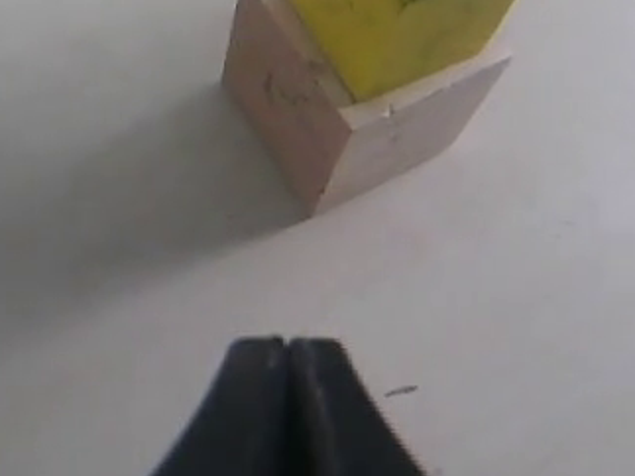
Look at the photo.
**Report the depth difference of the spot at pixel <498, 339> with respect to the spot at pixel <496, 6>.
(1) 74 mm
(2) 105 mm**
1

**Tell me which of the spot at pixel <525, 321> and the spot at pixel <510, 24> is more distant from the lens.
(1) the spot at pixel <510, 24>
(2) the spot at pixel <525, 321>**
1

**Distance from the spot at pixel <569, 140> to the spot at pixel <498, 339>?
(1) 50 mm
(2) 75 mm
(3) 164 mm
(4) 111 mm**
4

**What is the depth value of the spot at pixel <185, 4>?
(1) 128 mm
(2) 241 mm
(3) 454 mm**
3

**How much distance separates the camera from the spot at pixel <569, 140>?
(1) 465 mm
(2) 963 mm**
1

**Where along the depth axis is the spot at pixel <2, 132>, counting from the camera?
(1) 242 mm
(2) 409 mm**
2

